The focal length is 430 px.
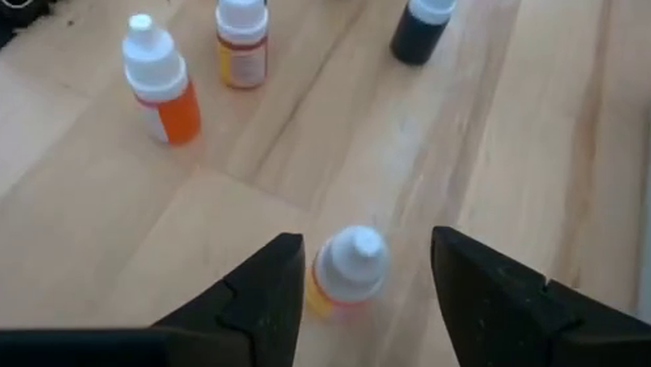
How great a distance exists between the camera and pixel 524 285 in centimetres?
7.4

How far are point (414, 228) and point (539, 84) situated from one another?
0.10m

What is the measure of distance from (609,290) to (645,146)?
0.243ft

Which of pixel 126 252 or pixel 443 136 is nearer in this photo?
pixel 126 252

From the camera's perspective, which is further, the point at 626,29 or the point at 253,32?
the point at 626,29

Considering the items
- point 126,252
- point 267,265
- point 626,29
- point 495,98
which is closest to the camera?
point 267,265

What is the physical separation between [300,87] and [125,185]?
7.5 cm

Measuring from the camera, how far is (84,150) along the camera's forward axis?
14.7cm

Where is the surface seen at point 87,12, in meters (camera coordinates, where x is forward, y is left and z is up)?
(0.174, 0.098, 0.071)

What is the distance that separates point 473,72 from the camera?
0.19 metres

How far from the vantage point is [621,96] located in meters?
0.19

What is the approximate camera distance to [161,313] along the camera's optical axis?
0.416ft

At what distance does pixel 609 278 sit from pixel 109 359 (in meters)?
0.17

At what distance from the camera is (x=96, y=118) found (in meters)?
0.15

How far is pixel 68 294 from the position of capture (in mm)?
126

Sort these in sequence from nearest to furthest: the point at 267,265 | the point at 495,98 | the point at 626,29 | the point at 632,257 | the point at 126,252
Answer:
the point at 267,265 < the point at 126,252 < the point at 632,257 < the point at 495,98 < the point at 626,29

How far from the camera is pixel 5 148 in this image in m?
0.14

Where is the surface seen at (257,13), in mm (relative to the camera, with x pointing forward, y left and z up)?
(140, 22, 56)

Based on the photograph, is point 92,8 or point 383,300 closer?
point 383,300

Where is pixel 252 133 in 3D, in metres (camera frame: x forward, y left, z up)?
(0.159, 0.027, 0.019)

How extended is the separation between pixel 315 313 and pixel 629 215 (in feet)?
0.42

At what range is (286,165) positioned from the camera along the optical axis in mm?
155

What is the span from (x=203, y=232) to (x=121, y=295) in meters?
0.03
